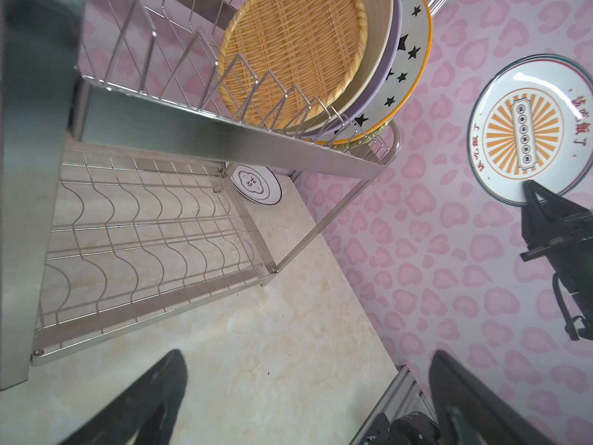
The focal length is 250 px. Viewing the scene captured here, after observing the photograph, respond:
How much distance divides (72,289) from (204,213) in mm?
272

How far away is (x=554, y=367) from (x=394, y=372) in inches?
13.88

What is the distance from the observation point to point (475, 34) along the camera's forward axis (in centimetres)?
63.2

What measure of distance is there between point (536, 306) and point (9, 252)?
0.855m

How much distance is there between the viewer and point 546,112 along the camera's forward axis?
352 mm

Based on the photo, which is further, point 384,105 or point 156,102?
point 384,105

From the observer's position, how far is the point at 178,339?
405 millimetres

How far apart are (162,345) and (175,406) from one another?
14.06 inches

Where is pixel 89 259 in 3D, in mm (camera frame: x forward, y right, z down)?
(393, -316, 52)

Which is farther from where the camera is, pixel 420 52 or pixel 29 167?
pixel 420 52

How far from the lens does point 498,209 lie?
2.002 feet

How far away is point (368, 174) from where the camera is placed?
1.215ft

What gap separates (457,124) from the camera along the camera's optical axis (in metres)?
0.664

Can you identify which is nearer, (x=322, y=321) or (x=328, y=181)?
(x=322, y=321)

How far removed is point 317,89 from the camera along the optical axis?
0.261 meters

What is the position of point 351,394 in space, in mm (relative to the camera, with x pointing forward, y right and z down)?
(552, 123, 358)

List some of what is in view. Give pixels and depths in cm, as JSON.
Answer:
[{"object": "steel dish rack", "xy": [174, 127], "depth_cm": 13.5}]

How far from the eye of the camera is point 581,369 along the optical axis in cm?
51.7
